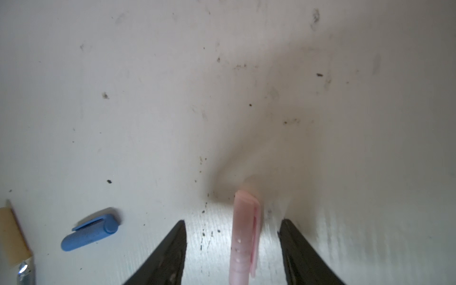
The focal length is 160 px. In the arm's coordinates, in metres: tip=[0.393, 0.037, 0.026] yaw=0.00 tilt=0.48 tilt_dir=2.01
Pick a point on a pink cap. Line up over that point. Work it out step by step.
Pink cap: at (244, 234)
Where the gripper would land: (236, 217)
Offset right in the picture: about 0.005 m
Offset up in the picture: about -0.010 m
Picture right, in the arm's axes = (cos(yaw), sin(yaw)) = (cos(0.00), sin(0.00)) = (1.000, 0.000)
Picture up, in the arm's axes = (-sin(yaw), cos(yaw)) = (0.000, 1.000)
Move = offset right * picture right + offset up * picture up = 0.005 * (1.000, 0.000) + (-0.010) * (0.000, 1.000) = (0.005, -0.010) m
Goal = tip + move = (0.393, 0.037) + (0.005, -0.010) = (0.398, 0.027) m
Distance to move = sqrt(0.005^2 + (-0.010)^2) = 0.011 m
Lined up already (within 0.02 m)? 0.011 < 0.02, so yes
